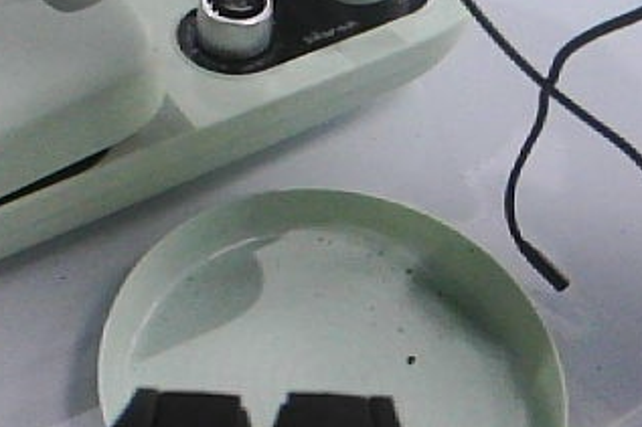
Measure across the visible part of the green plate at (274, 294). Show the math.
Real size ≈ 18.4 cm
Edge pixels: (132, 269), (564, 424)
Apparent size = sqrt((564 - 132)^2 + (424 - 269)^2) = 459 px
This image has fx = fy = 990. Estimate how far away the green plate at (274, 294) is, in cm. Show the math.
Depth = focal length * real size / apparent size = 990 * 18.4 / 459 = 39.7 cm
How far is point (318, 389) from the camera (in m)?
0.407
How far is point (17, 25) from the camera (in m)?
0.374
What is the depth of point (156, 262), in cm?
42.0
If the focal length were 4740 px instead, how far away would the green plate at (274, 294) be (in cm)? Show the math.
Depth = focal length * real size / apparent size = 4740 * 18.4 / 459 = 190.0 cm
